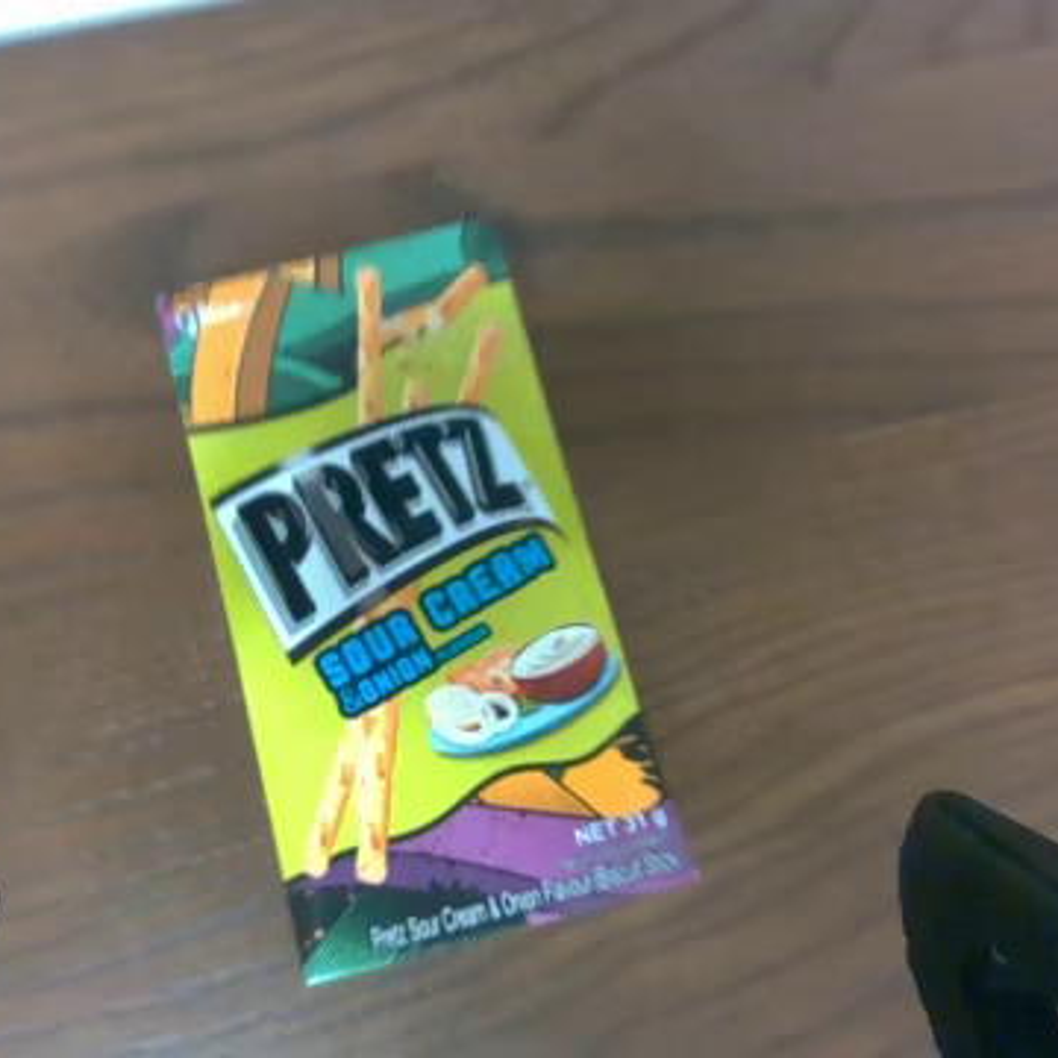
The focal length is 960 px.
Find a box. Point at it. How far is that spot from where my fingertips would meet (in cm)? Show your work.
Where the fingertips would meet: at (421, 874), depth ≈ 9.5 cm
Box: at (474, 812), depth ≈ 18.5 cm
Forward = object depth - fingertip depth = 18.5 - 9.5 = 9.0 cm
Right of the fingertips ≈ 1.0 cm
Down from the fingertips ≈ 2.1 cm
Straight-line distance = sqrt(forward^2 + right^2 + down^2) = sqrt(9.0^2 + 1.0^2 + 2.1^2) = 9.3 cm
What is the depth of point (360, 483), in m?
0.20
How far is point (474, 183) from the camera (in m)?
0.25
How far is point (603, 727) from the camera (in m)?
0.19
